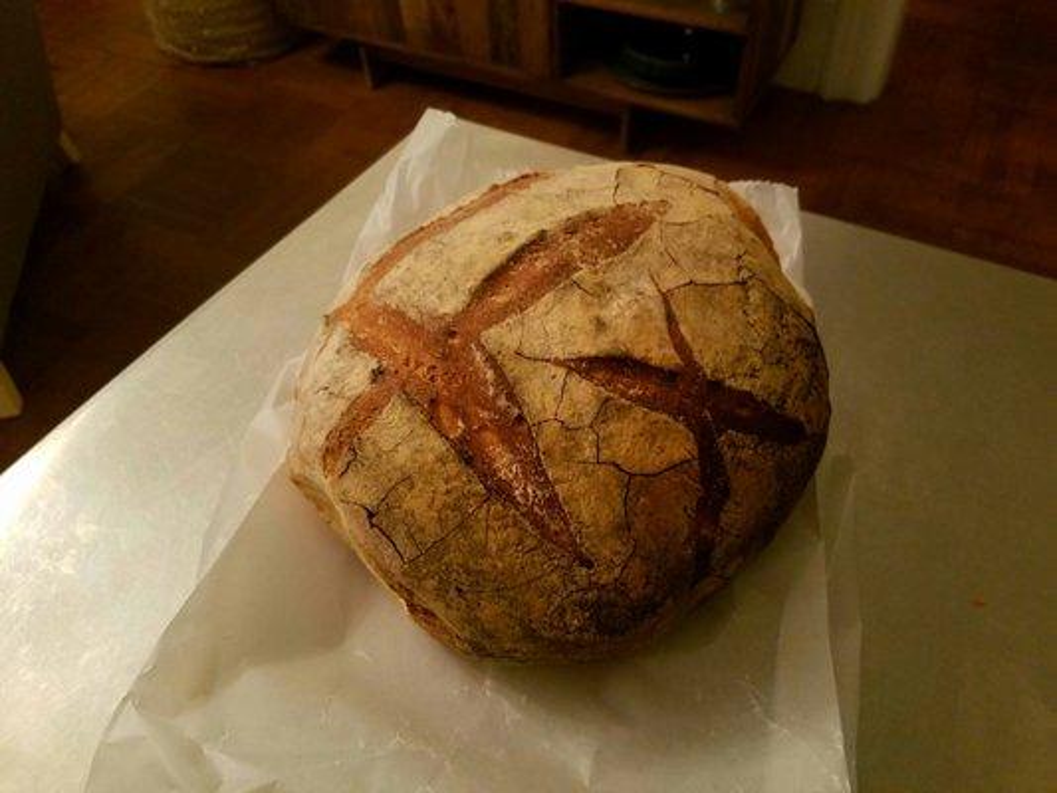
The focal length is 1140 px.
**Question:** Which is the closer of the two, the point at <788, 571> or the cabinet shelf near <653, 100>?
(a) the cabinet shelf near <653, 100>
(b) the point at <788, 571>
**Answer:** b

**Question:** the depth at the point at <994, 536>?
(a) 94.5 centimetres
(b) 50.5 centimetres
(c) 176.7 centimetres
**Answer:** a

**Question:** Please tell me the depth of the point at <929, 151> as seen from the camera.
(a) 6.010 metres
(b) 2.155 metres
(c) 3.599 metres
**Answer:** b

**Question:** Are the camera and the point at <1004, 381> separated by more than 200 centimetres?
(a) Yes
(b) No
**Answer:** b

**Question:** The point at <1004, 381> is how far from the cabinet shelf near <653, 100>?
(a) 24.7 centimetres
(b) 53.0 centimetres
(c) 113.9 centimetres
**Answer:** c

